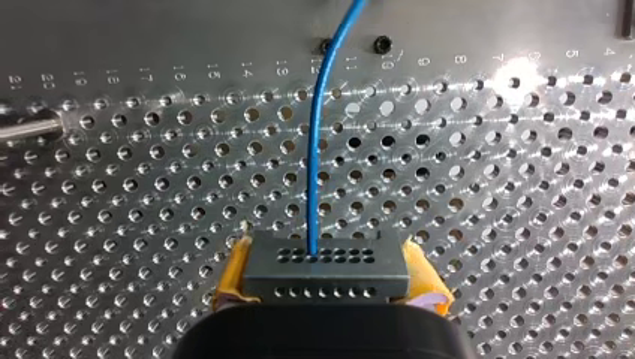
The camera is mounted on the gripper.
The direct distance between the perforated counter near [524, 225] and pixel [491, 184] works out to 33 mm.
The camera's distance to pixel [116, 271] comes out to 301 mm.
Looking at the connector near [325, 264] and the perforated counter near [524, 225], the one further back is the perforated counter.
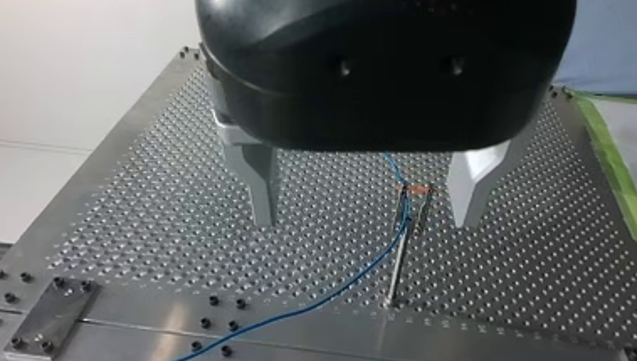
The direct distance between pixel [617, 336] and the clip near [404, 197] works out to 304 mm.
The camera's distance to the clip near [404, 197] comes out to 482 mm.
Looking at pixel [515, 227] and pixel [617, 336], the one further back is pixel [515, 227].
